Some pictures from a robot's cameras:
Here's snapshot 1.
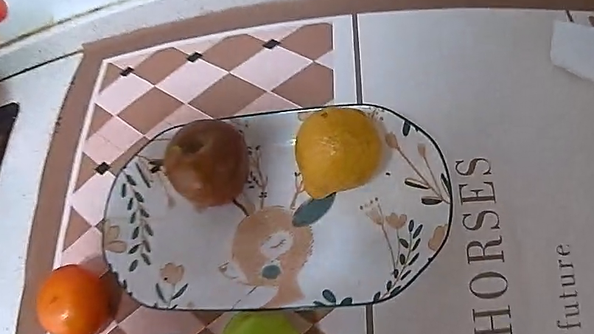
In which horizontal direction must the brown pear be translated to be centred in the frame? Right.
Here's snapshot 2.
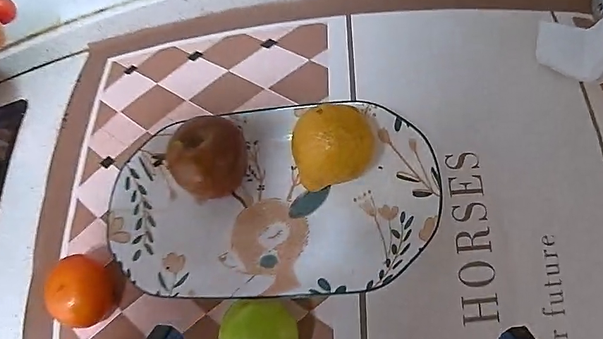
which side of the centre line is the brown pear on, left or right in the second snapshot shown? Left.
